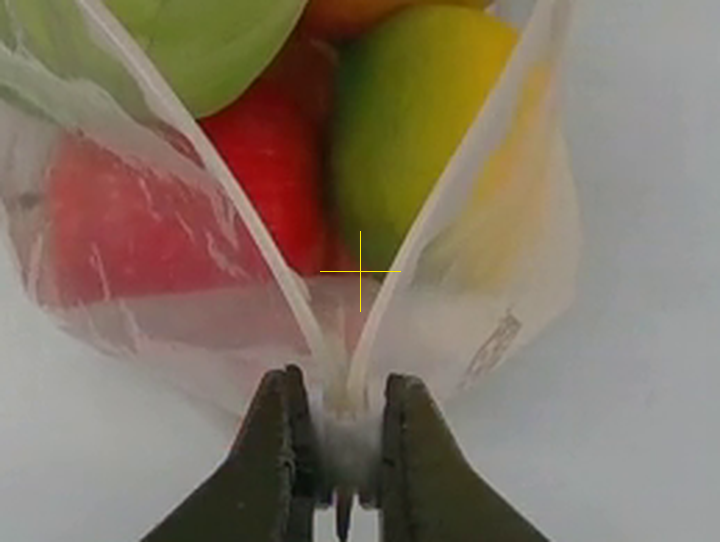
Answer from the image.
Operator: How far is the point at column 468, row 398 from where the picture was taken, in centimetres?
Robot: 36.8 cm
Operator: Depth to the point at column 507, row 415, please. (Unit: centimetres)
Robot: 37.1 cm
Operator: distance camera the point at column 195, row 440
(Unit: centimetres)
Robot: 34.2 cm
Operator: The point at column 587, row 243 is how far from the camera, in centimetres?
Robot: 38.9 cm
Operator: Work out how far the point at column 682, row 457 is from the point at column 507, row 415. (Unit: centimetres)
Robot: 6.8 cm
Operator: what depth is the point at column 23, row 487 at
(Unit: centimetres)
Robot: 32.7 cm
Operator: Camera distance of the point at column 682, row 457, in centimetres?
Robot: 38.5 cm
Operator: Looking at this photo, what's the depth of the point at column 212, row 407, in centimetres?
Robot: 34.4 cm
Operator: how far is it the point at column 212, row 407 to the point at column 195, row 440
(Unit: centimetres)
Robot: 1.2 cm
